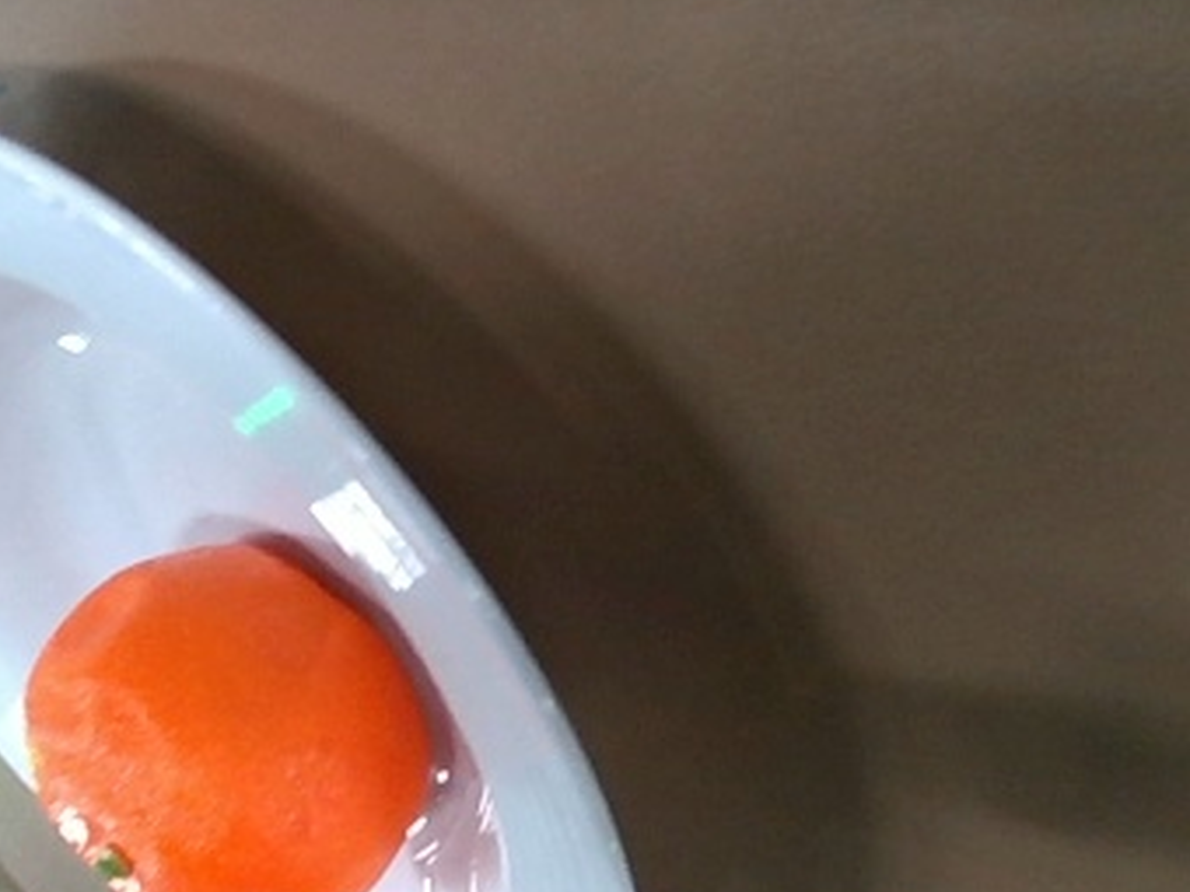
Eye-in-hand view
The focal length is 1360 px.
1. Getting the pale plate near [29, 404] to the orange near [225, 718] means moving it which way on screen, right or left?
right
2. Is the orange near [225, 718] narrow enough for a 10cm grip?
yep
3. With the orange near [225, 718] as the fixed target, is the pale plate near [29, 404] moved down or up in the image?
down
